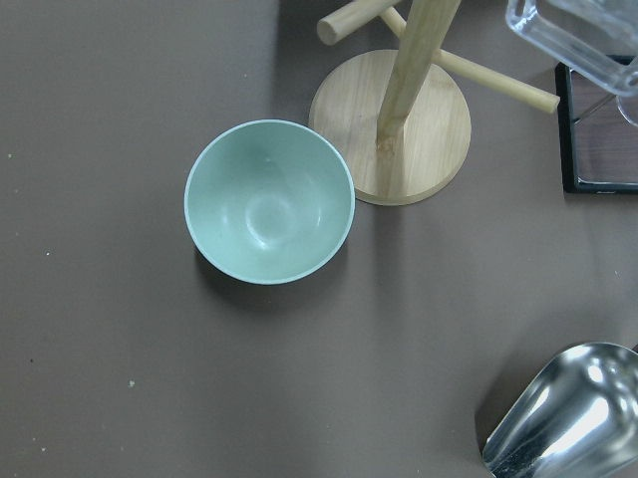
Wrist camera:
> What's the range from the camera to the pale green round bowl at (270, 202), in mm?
416 mm.
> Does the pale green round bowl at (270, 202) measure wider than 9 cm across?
Yep.
